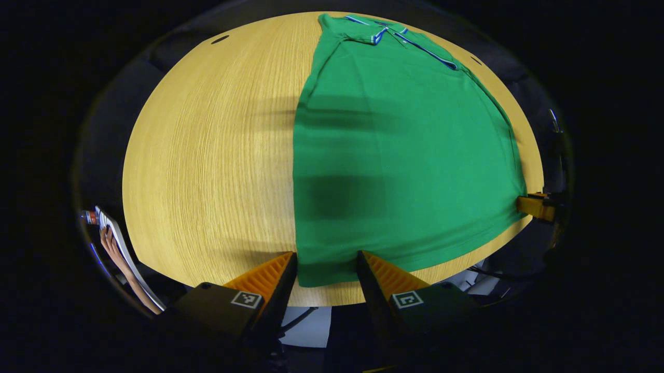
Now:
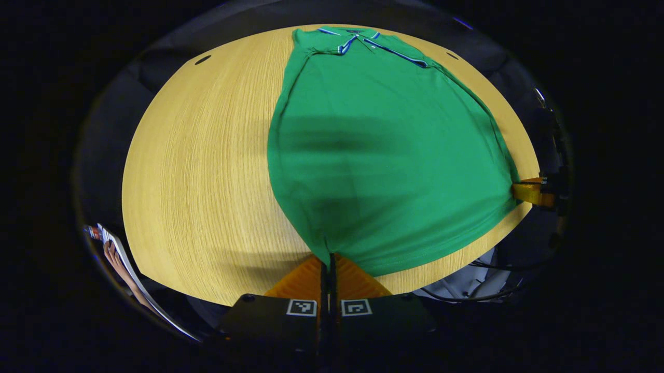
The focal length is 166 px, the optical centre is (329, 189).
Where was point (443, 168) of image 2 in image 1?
[466, 172]
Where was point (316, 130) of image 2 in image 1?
[353, 118]
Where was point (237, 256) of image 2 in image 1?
[255, 248]
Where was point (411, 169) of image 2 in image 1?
[439, 170]
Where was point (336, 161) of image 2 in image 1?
[373, 154]
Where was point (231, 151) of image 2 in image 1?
[254, 132]
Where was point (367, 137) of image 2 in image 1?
[403, 133]
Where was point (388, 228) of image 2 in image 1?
[413, 225]
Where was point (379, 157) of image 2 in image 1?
[413, 154]
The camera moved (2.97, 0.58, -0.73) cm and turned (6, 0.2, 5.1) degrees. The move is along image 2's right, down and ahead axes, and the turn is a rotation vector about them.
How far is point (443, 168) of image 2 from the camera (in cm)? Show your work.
In image 1: (466, 172)
Lens distortion: too large to triangulate
Depth by eye ≈ 16.3 cm
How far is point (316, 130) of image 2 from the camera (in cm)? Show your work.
In image 1: (353, 118)
Lens distortion: too large to triangulate
Depth by eye ≈ 16.2 cm
